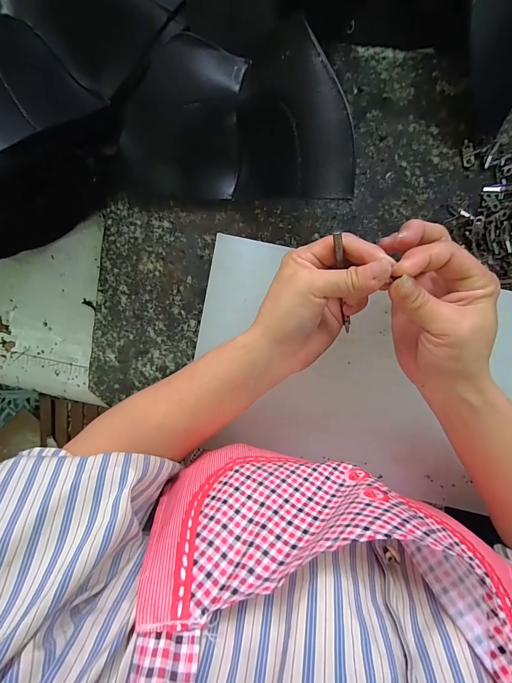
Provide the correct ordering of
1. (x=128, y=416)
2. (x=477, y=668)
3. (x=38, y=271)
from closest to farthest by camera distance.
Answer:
(x=477, y=668) < (x=128, y=416) < (x=38, y=271)

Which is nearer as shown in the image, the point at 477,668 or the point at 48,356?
the point at 477,668

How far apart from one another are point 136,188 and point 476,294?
0.294m

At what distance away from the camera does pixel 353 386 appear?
0.976ft

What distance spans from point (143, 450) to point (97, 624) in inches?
4.55

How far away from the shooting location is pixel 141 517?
218mm

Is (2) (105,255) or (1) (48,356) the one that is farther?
(1) (48,356)

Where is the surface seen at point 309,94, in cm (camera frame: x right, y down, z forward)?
(3.8, -17.6, 24.0)

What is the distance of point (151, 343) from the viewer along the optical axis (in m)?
0.333

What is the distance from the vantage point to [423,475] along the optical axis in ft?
0.991

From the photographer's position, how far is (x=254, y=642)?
0.146 metres

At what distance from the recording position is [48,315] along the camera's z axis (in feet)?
1.178

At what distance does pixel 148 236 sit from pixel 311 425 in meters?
0.235

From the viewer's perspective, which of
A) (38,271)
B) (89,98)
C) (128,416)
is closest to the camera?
(128,416)

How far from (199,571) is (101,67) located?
15.57 inches

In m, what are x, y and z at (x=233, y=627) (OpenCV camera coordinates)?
(-0.010, 0.128, 0.151)

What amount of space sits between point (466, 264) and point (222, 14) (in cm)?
28.4

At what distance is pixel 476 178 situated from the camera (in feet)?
0.959

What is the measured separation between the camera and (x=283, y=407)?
0.305m

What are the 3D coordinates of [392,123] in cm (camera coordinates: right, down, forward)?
(11.9, -19.0, 29.3)

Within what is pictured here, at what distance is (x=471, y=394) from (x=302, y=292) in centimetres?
13.0

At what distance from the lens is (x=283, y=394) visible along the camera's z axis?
0.995 ft
